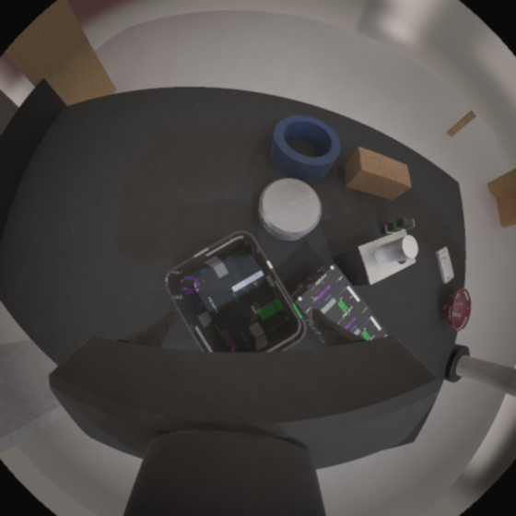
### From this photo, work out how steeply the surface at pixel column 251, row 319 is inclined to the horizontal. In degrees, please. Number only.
0

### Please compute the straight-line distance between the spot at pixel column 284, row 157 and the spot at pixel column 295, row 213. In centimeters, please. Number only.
8.6

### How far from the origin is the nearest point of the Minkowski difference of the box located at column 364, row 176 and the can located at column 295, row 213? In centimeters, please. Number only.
7.3

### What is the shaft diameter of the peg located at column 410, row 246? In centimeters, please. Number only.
2.3

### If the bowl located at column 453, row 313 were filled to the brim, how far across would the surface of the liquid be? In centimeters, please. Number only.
8.1

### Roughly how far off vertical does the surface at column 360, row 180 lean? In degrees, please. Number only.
0

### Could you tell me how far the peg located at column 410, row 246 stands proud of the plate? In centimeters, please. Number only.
5.0

